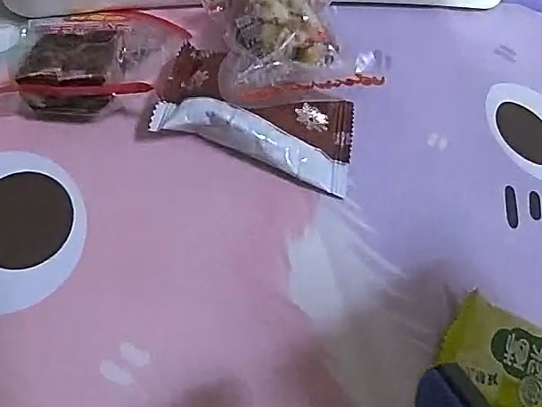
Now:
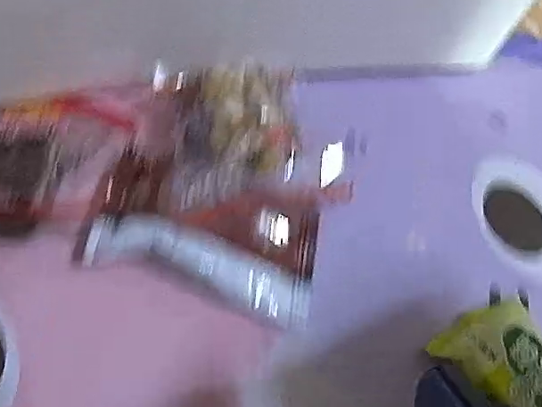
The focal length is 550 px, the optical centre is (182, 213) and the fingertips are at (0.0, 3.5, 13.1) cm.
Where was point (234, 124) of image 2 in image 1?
[281, 23]
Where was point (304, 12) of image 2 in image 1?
out of view
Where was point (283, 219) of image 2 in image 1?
[322, 113]
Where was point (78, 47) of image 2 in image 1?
out of view
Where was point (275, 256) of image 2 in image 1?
[316, 139]
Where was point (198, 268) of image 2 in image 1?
[251, 140]
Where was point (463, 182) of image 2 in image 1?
[477, 99]
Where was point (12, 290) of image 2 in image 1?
[80, 161]
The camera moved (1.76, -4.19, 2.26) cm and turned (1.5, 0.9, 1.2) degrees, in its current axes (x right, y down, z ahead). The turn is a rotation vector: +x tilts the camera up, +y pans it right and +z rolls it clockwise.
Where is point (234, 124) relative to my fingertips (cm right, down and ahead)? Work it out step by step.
Same point in image 1: (281, 23)
Lens distortion: too large to triangulate
Depth ≈ 19.9 cm
Right of the camera = (x − centre x) × depth / focal length = (234 − 182) × 19.9 / 550 = 1.9 cm
Down from the camera = (y − centre y) × depth / focal length = (124 − 213) × 19.9 / 550 = -3.2 cm
Offset = (right, down, depth) − fingertips = (1.9, -3.2, 19.9) − (0.0, 3.5, 13.1) = (1.9, -6.7, 6.8) cm
Would the fingertips close on that exact spot? no
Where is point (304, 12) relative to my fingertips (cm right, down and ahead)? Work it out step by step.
Same point in image 1: out of view, so can't triangulate
Depth ≈ 21.4 cm
Right of the camera ≈ 5.1 cm
Down from the camera ≈ -8.4 cm
Offset = (right, down, depth) − fingertips = (5.1, -8.4, 21.4) − (0.0, 3.5, 13.1) = (5.1, -11.9, 8.3) cm
Would the fingertips close on that exact spot? no
